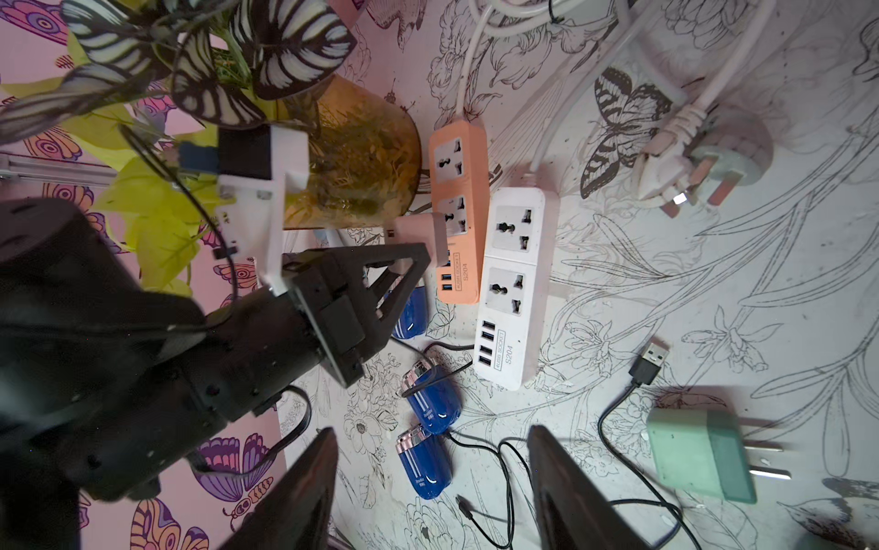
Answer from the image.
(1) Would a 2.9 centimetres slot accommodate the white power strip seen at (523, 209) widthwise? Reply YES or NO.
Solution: NO
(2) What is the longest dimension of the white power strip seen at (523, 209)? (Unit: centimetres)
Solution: 15.8
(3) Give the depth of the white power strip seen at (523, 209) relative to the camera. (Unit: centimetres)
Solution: 24.8
